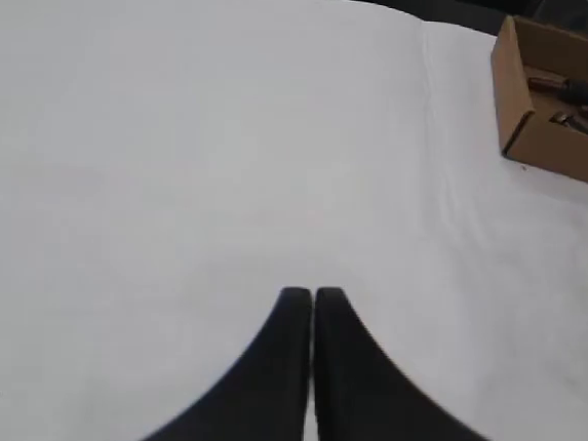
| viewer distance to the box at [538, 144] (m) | 0.346 |
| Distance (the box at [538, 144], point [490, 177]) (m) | 0.042 |
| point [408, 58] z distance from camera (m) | 0.434 |
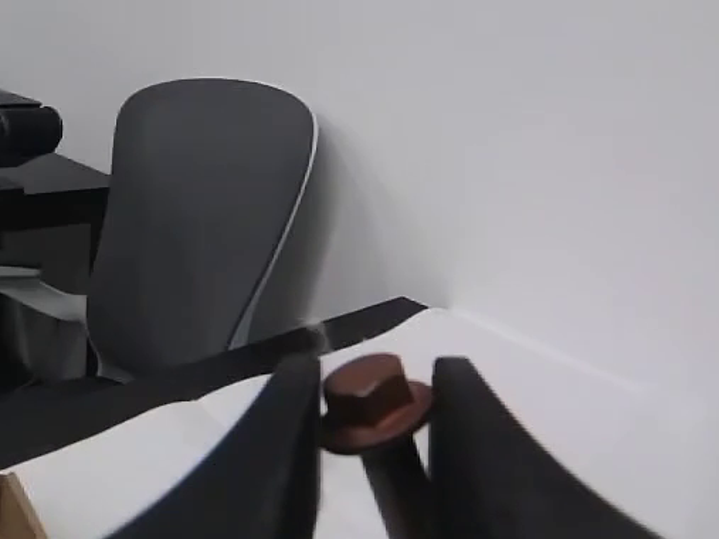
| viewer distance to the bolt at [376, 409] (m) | 0.108 |
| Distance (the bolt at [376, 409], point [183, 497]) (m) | 0.038 |
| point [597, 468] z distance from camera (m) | 0.614 |
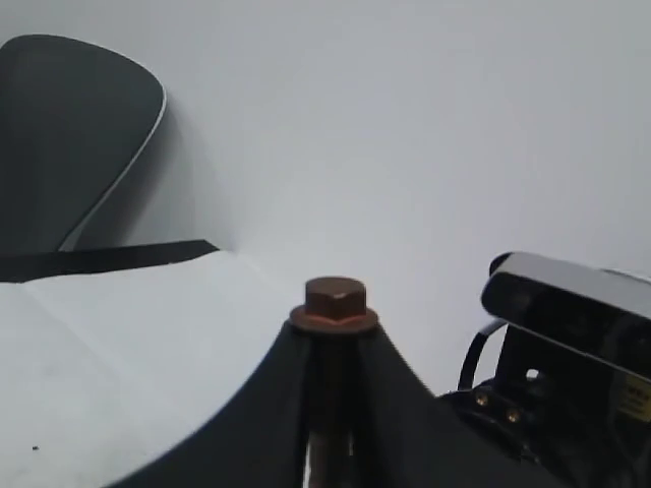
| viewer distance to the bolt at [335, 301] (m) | 0.104 |
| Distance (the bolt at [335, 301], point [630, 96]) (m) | 0.650 |
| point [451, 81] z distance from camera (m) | 0.713 |
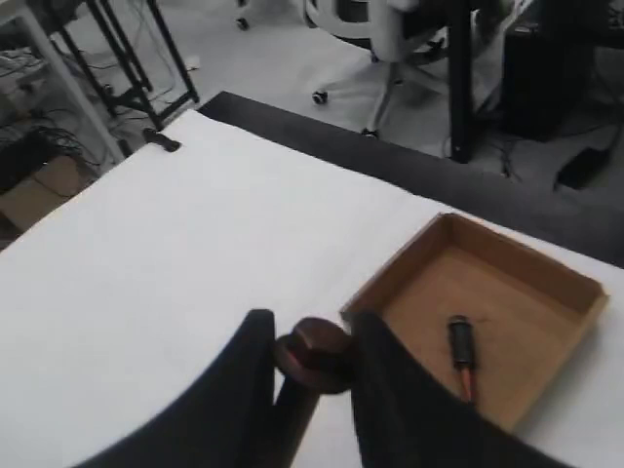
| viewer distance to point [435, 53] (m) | 1.814 |
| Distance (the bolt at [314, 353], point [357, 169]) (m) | 0.503 |
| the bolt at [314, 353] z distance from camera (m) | 0.109 |
